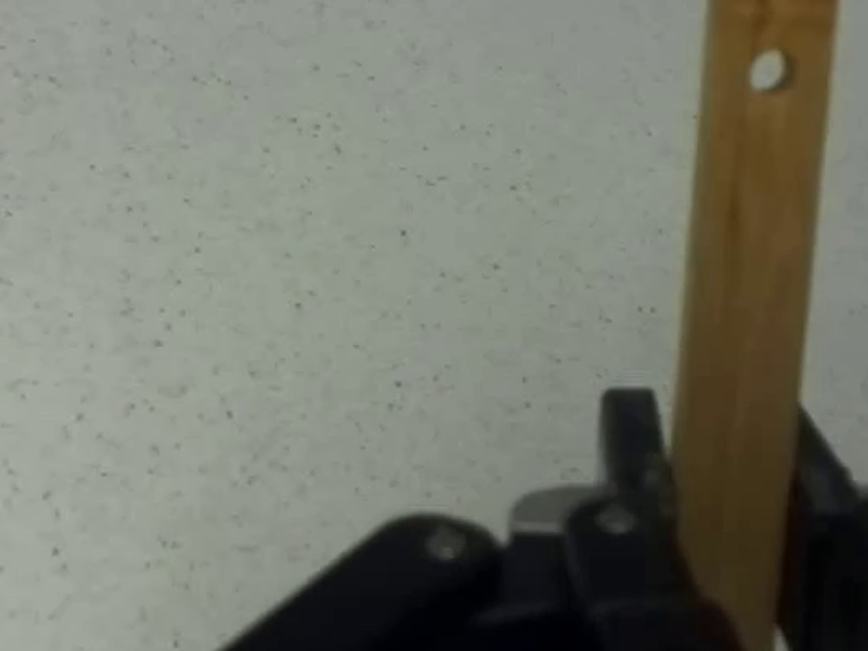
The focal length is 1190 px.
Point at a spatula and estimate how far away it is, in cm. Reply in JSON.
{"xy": [756, 212], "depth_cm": 13.2}
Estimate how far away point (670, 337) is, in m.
0.409
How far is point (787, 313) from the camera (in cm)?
13.4
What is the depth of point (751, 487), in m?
0.137
